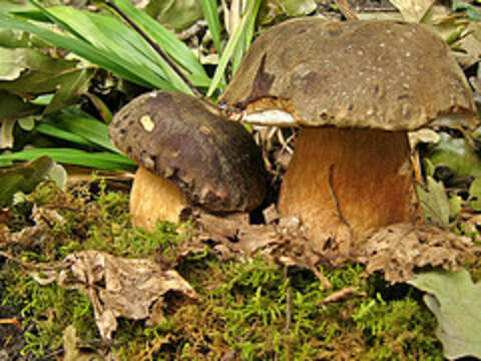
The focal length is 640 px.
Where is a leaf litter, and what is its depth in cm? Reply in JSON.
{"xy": [117, 287], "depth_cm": 27.7}
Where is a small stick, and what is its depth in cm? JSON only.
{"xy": [287, 302], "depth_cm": 27.2}
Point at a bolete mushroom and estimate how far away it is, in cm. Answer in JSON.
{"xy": [350, 116], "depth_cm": 25.3}
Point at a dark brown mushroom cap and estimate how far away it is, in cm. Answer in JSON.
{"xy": [191, 149], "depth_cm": 31.4}
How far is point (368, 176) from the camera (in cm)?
30.2
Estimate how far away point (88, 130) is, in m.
0.414
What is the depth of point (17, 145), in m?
0.415
